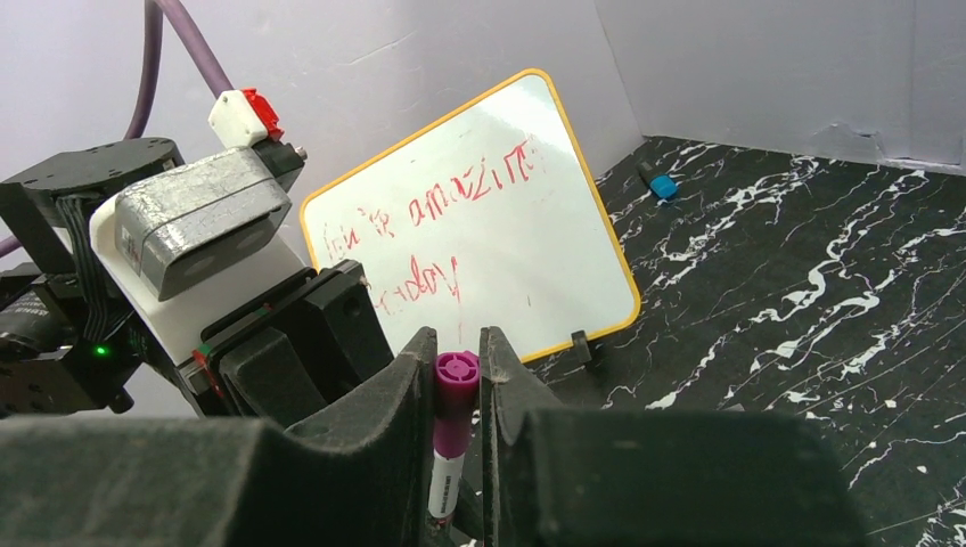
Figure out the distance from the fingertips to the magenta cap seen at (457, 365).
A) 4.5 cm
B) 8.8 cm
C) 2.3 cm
C) 2.3 cm
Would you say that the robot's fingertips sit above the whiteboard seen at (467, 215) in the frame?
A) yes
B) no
B) no
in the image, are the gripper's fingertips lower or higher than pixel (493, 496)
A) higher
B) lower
A) higher
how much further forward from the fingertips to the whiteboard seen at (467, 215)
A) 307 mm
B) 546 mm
A) 307 mm
